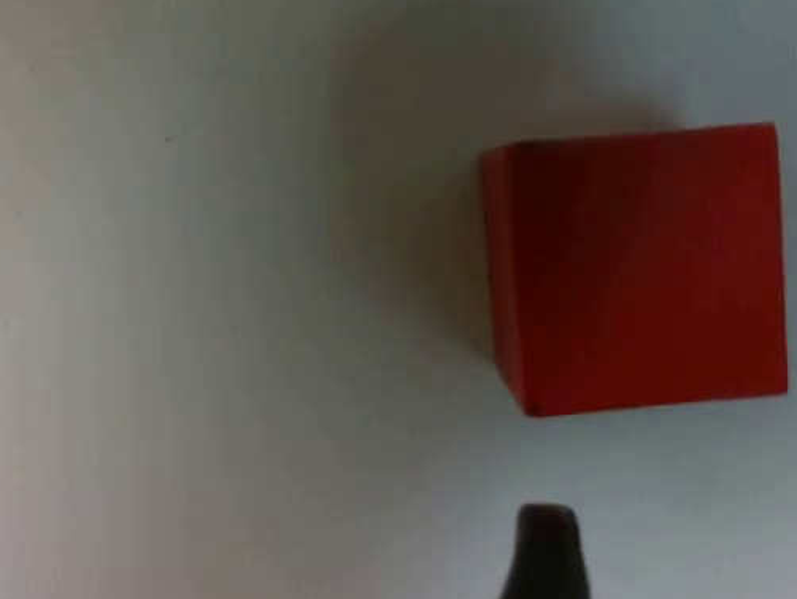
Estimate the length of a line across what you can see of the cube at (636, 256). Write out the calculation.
Real span ≈ 5.0 cm
Opposite edges: (627, 135), (649, 406)
Apparent span = √((649 − 627)² + (406 − 135)²) = 272 px
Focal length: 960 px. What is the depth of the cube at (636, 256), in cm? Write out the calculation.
Depth = focal length × real span / apparent span = 960 × 5.0 / 272 = 17.6 cm
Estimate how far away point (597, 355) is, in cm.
17.7
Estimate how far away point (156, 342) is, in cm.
22.2
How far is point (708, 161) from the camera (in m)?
0.17
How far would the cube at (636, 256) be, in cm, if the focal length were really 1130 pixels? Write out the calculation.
Depth = focal length × real span / apparent span = 1130 × 5.0 / 272 = 20.8 cm
